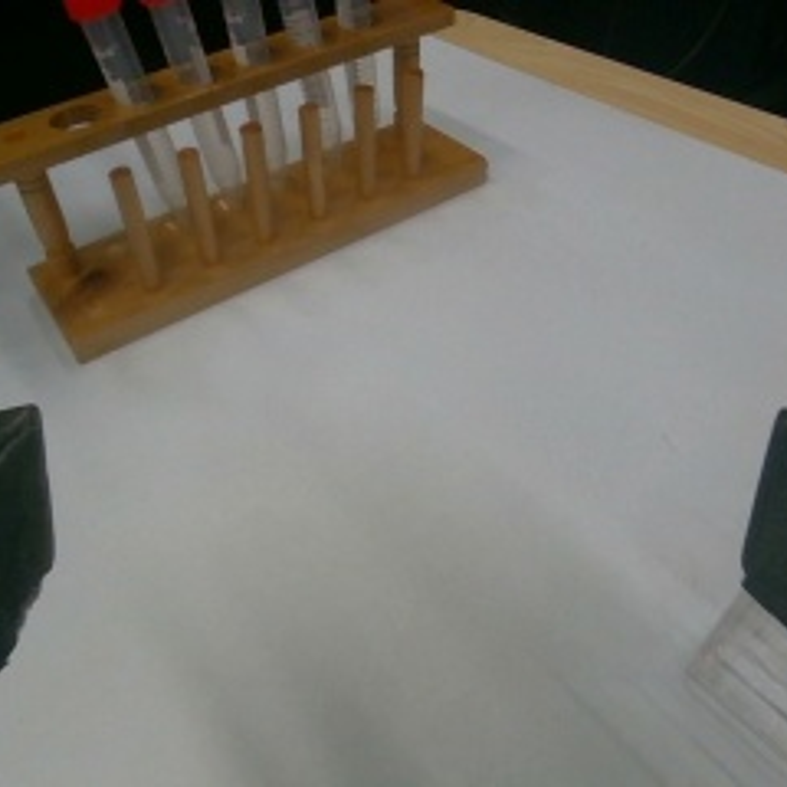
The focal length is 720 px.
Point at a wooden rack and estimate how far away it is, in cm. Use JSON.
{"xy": [129, 283], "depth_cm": 33.5}
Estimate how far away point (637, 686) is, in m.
0.207
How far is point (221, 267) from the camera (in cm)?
33.9
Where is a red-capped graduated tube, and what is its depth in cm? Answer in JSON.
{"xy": [159, 145], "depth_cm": 32.5}
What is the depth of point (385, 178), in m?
0.377
